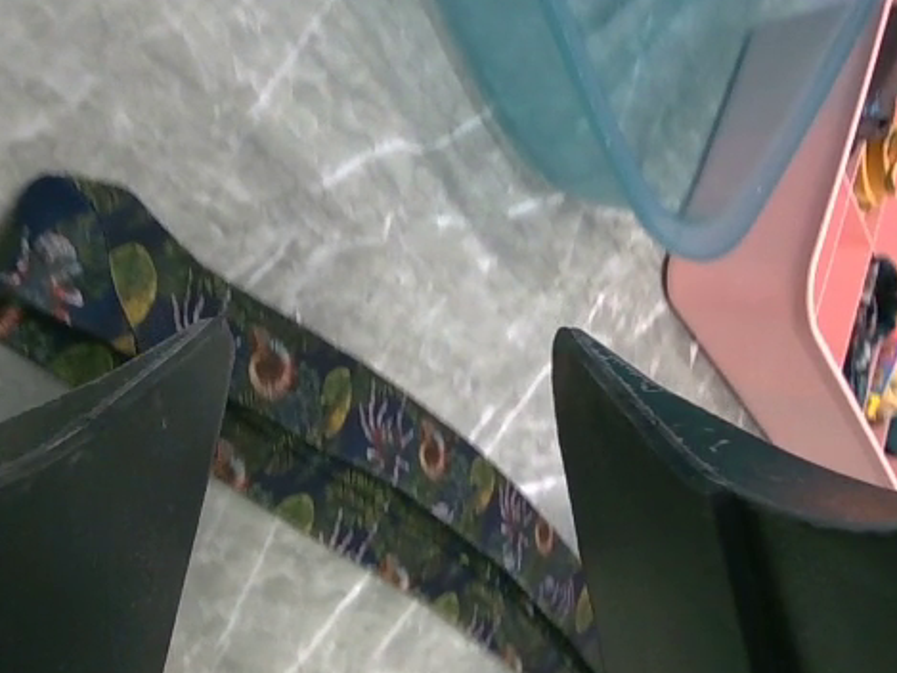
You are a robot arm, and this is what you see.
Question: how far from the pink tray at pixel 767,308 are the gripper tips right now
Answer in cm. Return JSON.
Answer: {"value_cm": 29.1}

